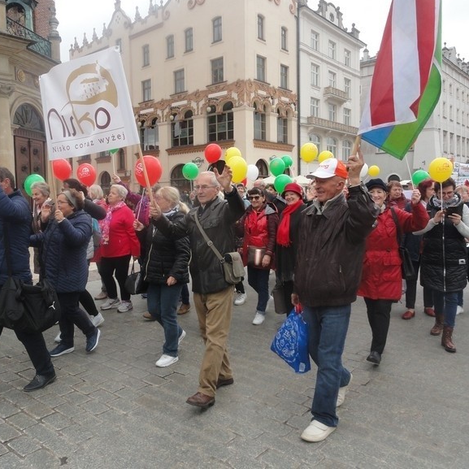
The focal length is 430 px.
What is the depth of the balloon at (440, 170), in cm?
500.4
